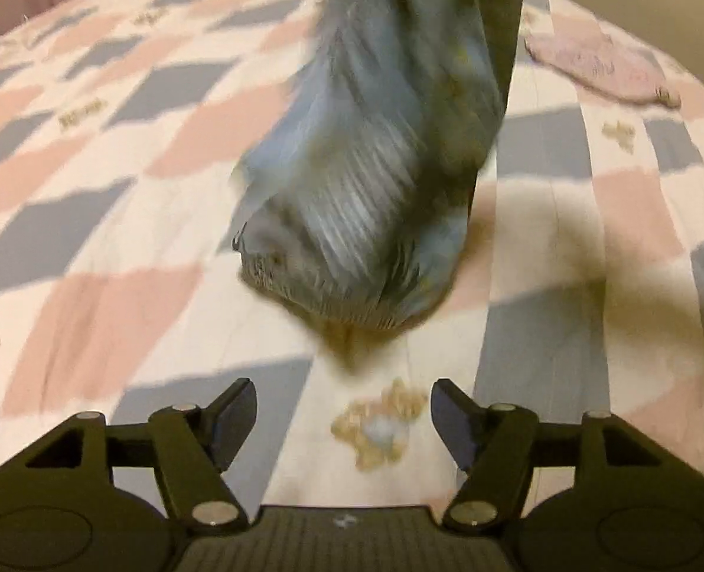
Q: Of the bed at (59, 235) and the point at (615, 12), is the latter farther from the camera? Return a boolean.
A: true
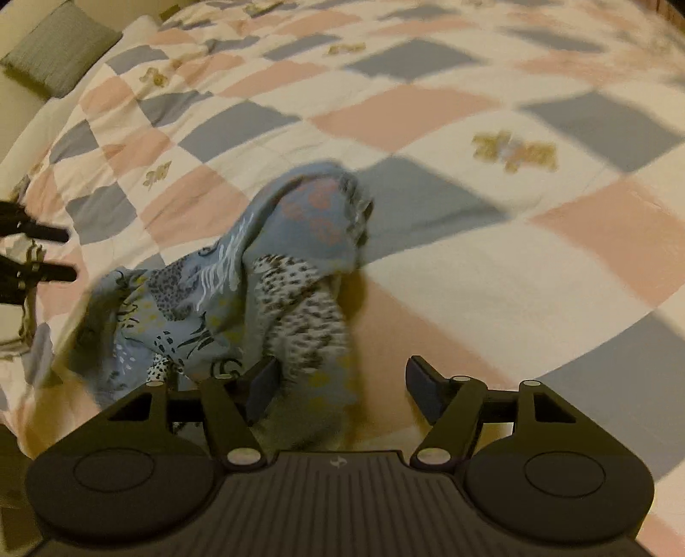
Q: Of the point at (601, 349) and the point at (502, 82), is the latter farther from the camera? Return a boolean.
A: true
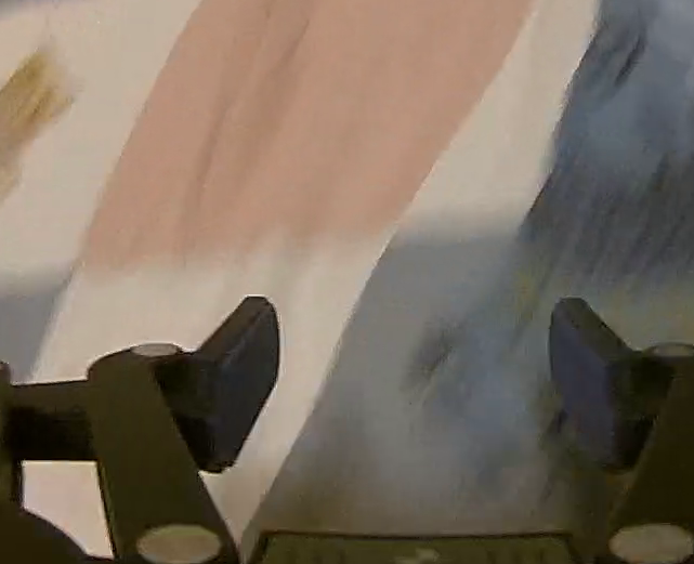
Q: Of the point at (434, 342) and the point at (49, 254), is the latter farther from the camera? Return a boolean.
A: true
